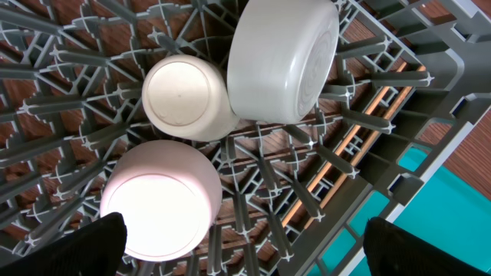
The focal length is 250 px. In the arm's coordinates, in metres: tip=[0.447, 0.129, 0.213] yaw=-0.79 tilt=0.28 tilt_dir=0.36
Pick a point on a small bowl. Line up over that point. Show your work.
Small bowl: pixel (287, 31)
Where the gripper would land: (226, 134)
Gap right in the image: about 0.037 m
Gap up in the image: about 0.087 m
Image right, in the arm's axes = (cos(yaw), sin(yaw)) = (cos(-0.79), sin(-0.79)) = (0.704, -0.710)
Image up, in the arm's axes = (-sin(yaw), cos(yaw)) = (0.710, 0.704)
Move = gap right * image right + gap up * image up = 0.037 * (0.704, -0.710) + 0.087 * (0.710, 0.704) = (0.088, 0.035) m
Goal = tip + move = (0.447, 0.129) + (0.088, 0.035) = (0.535, 0.164) m
Distance to move = sqrt(0.088^2 + 0.035^2) = 0.095 m
Lined up already (within 0.02 m)? 0.095 >= 0.02, so no
